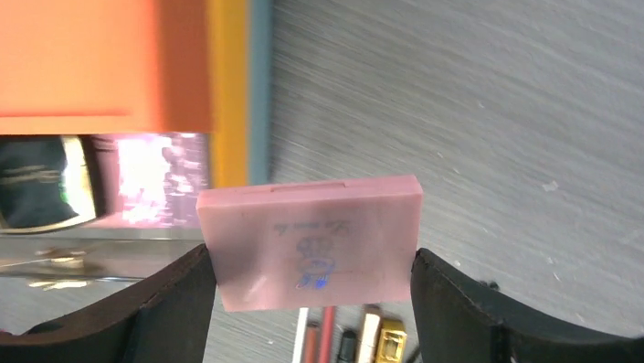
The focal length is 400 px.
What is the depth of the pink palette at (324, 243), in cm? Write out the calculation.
Actual size ≈ 7.1 cm
Endpoints: (209, 251), (417, 237)
Size in the image = √((417 − 209)² + (251 − 237)²) = 208 px
Depth = focal length × actual size ÷ size in the image = 400 × 7.1 ÷ 208 = 13.7 cm
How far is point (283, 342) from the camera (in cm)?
42.5
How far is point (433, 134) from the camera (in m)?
0.38
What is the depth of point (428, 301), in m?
0.12
